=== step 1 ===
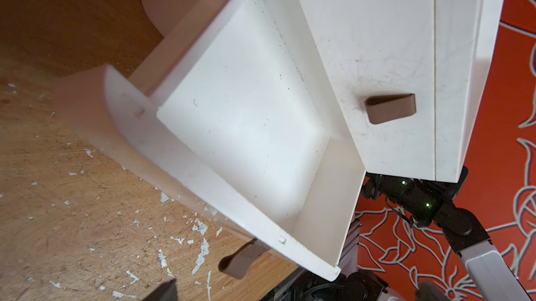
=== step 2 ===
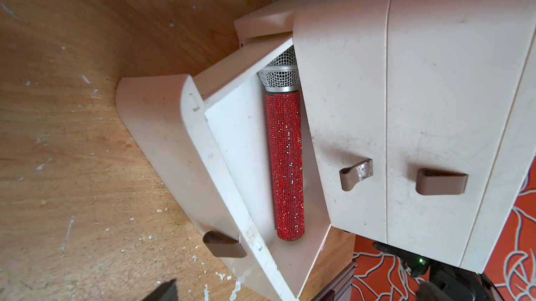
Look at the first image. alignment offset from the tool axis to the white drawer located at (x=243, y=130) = left: 4.4 cm, up: 1.3 cm
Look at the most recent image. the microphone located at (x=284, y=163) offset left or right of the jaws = left: 0.9 cm
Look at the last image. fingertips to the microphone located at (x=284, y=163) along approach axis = 18.7 cm
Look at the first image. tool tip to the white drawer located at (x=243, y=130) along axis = 14.1 cm
